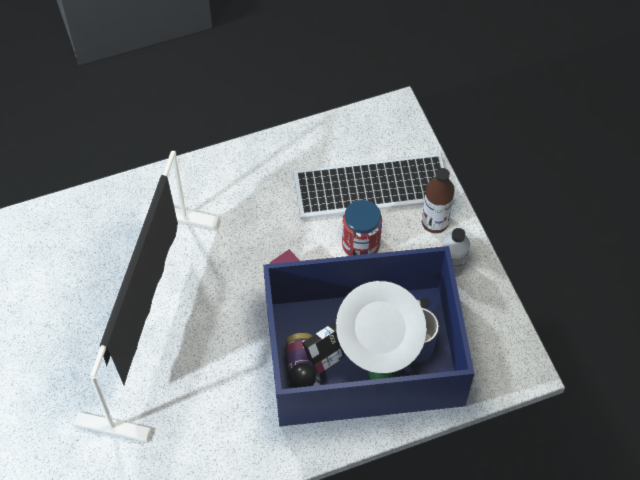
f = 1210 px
Out of the jar near column 361, row 228 and the spot at pixel column 467, row 115, which is closer in?

The jar near column 361, row 228

Quick one: depth of the bottle near column 438, row 202 (m)?

About 2.69 meters

Estimate the real-world distance between the jar near column 361, row 228 and the spot at pixel column 81, row 427. (Unit: m)

About 0.74 meters

Can you estimate how far the spot at pixel column 287, row 141 is from the keyboard near column 365, row 184 (m)?

About 0.23 meters

Range to the keyboard near column 365, row 184 (m)?

About 2.85 meters

how far away is the spot at pixel column 397, row 313 from the camera in this shot
(Unit: m)

About 2.56 meters

Of the spot at pixel column 287, row 141 and the plate near column 381, row 327, is the latter farther from the camera?

No

